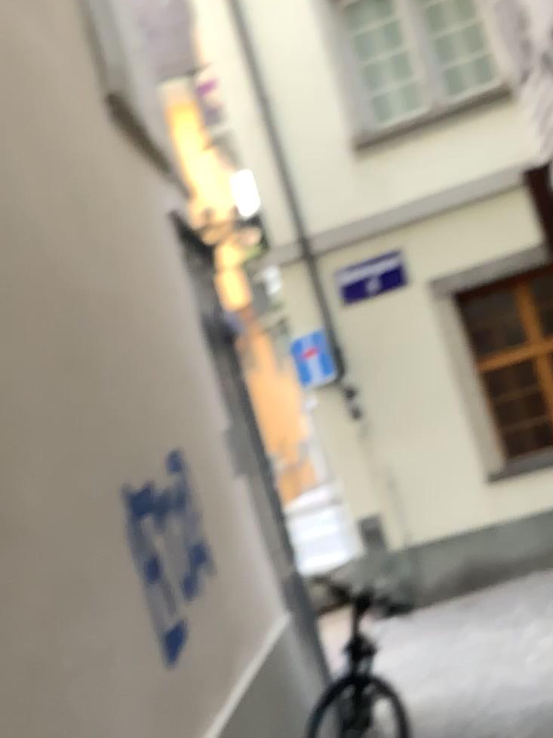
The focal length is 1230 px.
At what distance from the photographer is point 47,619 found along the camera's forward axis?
2768mm

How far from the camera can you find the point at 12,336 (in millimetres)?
3205

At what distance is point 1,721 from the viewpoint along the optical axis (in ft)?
7.51

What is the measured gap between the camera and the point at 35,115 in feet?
14.8

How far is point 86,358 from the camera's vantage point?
405 cm

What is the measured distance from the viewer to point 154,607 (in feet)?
13.4
